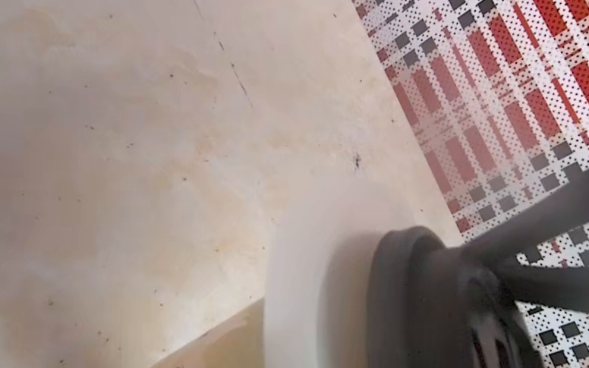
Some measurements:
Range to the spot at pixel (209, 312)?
12.9 inches.
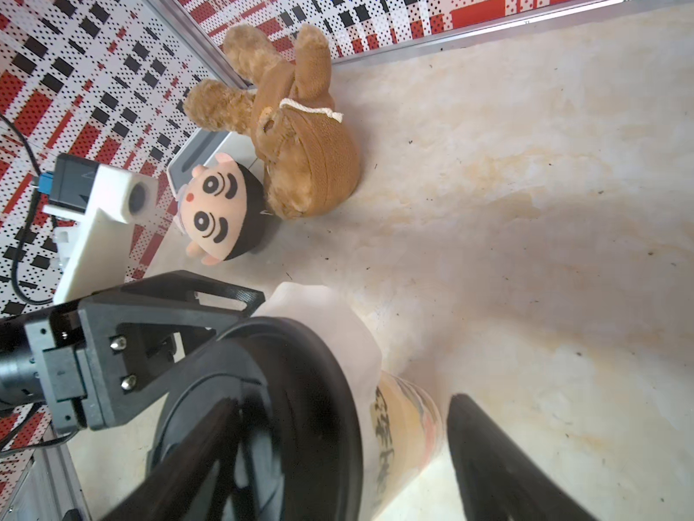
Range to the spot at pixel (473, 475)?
3.2 inches.
